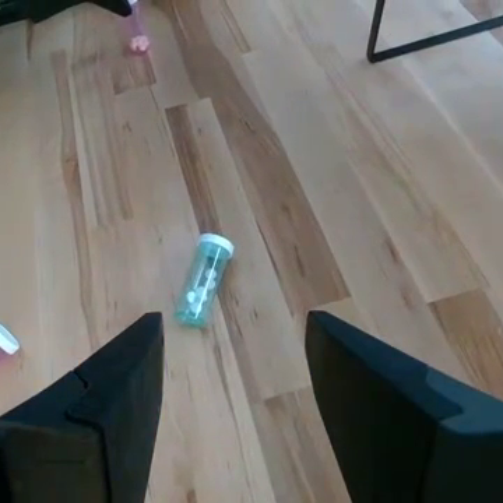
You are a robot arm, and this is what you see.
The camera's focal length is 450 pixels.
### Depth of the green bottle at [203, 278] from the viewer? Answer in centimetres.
31.9

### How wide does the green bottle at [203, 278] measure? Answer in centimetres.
2.4

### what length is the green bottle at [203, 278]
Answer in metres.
0.067

